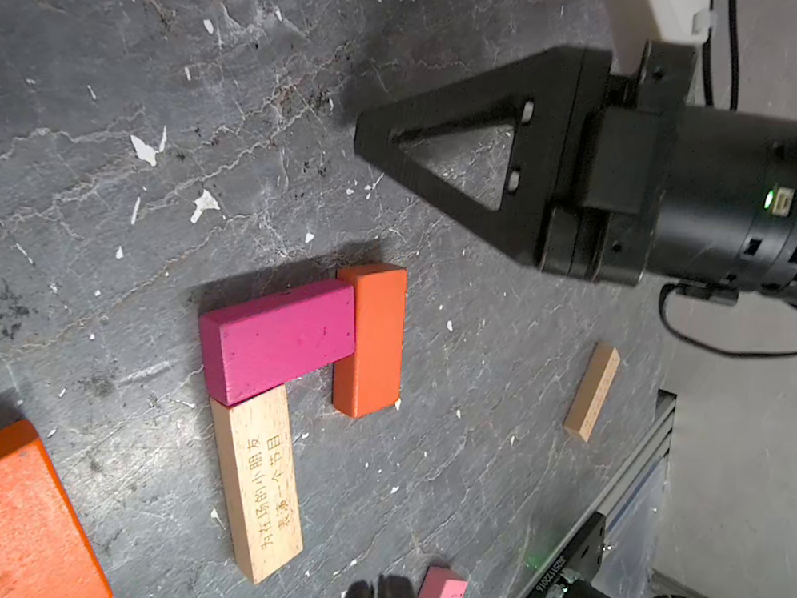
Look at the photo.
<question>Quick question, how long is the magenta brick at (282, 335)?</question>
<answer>6 cm.</answer>
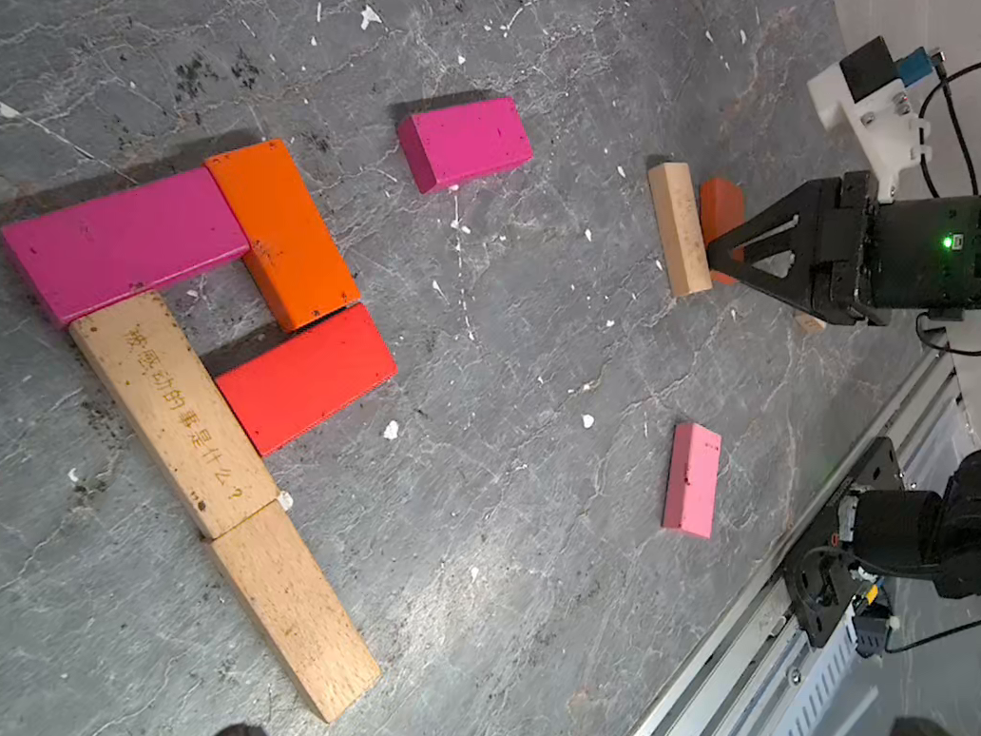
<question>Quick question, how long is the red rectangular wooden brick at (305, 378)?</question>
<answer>6 cm.</answer>
